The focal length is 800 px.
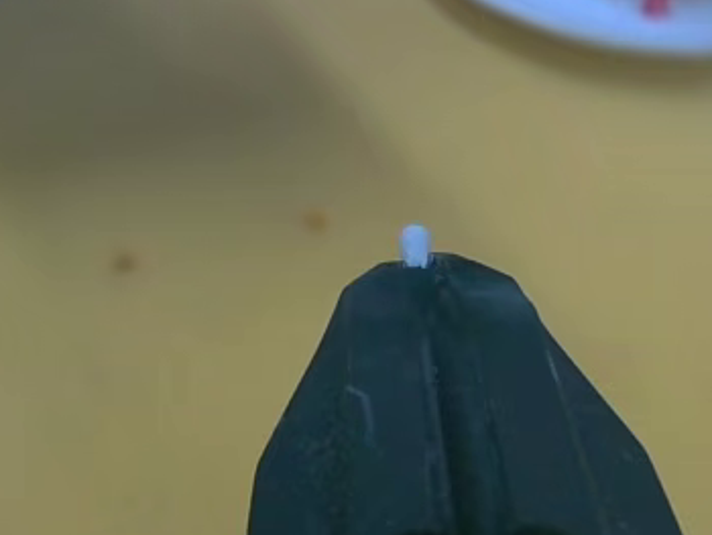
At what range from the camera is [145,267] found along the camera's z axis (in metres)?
0.146

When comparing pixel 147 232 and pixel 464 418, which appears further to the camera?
pixel 147 232

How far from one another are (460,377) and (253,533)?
2.3 cm

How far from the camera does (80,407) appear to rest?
128mm

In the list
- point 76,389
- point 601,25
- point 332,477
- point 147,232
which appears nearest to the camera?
point 332,477

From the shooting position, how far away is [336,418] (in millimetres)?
70

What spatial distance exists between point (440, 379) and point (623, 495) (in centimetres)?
1.9

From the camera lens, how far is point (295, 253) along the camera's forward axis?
0.151 metres

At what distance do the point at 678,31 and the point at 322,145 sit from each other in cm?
9.3

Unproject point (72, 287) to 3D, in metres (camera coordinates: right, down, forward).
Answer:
(-0.050, 0.003, 0.142)

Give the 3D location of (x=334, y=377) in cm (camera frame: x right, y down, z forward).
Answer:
(-0.2, 1.0, 7.4)

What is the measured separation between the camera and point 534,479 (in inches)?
2.50

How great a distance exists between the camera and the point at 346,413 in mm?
69

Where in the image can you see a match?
(416, 245)

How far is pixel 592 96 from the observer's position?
0.637 feet

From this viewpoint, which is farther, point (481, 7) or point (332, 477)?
point (481, 7)

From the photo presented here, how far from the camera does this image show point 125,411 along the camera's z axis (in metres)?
0.128
